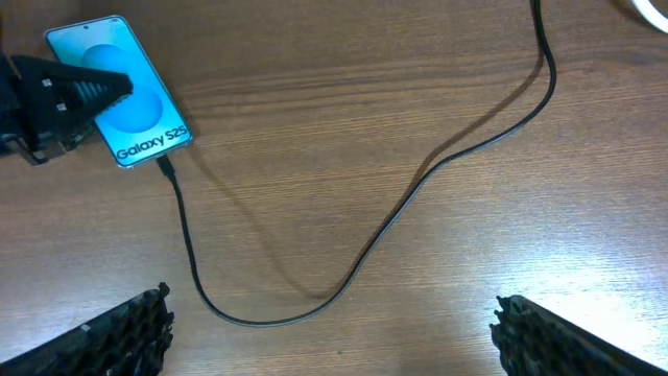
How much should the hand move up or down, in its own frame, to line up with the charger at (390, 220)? 3.4 inches down.
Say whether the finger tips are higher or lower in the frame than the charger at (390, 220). Lower.
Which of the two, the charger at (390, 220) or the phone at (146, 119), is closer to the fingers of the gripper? The charger.
